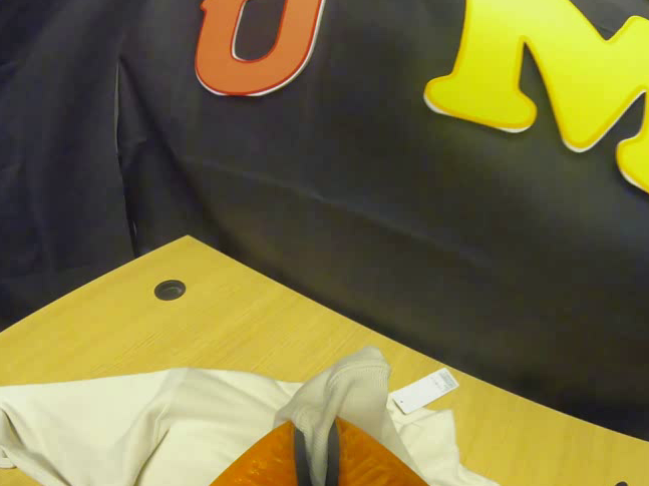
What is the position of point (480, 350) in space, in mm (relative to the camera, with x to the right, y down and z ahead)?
(229, 169, 403)

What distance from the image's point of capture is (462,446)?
28.5cm

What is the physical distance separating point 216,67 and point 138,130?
11.93 inches

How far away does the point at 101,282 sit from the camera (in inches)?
20.68

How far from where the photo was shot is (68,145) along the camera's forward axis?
571mm

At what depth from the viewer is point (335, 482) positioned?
74mm

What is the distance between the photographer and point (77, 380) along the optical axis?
0.304 meters

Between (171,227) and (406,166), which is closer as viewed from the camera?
(406,166)

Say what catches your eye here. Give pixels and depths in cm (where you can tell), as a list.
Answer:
- garment (114, 436): 23.7 cm
- ribbed sleeve cuff (344, 387)
- white tag (426, 390): 35.9 cm
- table (236, 315): 48.0 cm

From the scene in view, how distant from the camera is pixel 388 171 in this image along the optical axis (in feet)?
1.288

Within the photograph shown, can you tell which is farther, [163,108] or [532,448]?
[163,108]

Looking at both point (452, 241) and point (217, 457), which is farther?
point (452, 241)

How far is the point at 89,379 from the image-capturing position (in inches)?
12.23

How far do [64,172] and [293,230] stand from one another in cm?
63.0

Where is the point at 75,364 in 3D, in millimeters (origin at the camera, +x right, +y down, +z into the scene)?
(-361, 183, 330)

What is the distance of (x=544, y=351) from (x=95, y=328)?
0.677 metres

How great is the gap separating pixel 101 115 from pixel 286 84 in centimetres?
51.7

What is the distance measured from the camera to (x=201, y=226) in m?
0.648
